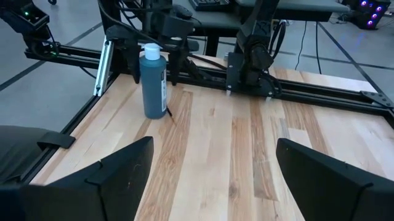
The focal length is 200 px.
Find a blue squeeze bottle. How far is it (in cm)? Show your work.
Location: (154, 92)
Opposite edges: (140, 80), (165, 80)
Apparent size = 165 - 140 = 25 px
Actual size ≈ 4.9 cm
Distance from the camera = focal length · actual size / apparent size = 200 · 4.9 / 25 = 39.2 cm
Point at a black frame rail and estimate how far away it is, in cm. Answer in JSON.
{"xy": [295, 92], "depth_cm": 55.3}
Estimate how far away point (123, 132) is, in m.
0.414
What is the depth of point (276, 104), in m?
0.527
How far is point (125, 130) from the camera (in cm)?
41.8
